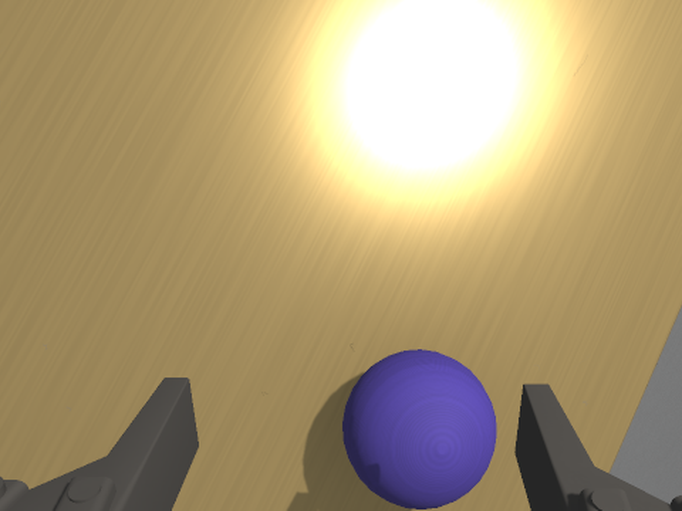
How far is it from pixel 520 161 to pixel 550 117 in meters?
0.02

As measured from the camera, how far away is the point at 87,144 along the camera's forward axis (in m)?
0.21

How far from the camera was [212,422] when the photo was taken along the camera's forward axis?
20.9 cm

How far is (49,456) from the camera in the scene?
0.20m

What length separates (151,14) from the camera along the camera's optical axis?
0.687 feet

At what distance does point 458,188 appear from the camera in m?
0.22

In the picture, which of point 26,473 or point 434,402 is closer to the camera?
point 434,402

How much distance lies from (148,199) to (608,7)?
0.640 feet

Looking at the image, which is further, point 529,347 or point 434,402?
point 529,347

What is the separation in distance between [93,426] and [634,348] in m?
0.20

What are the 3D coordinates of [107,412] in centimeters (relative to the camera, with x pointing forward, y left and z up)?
(20.5, 7.9, -5.3)

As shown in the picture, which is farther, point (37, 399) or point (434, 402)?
point (37, 399)

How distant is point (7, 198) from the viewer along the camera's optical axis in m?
0.20

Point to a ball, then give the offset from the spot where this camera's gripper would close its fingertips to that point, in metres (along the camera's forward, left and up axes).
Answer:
(419, 429), offset (0.046, -0.020, -0.017)

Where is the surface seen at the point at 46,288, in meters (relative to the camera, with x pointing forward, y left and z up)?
(0.203, 0.099, -0.011)

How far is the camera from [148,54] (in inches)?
8.23

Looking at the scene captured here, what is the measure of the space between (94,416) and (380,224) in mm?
119

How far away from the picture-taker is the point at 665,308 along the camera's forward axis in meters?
0.23
